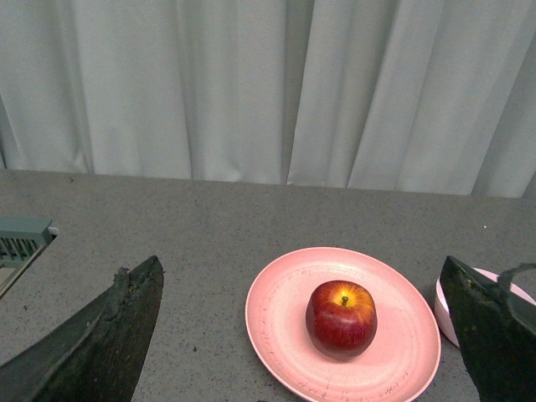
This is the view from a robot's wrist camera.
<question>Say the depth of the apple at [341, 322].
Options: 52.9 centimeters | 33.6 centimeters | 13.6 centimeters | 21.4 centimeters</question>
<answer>33.6 centimeters</answer>
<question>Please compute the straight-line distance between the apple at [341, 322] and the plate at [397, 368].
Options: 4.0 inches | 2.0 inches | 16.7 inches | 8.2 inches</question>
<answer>4.0 inches</answer>
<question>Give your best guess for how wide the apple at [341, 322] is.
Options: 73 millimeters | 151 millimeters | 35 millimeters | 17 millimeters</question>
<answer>73 millimeters</answer>
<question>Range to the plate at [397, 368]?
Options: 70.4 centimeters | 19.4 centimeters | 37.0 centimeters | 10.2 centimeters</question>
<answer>37.0 centimeters</answer>
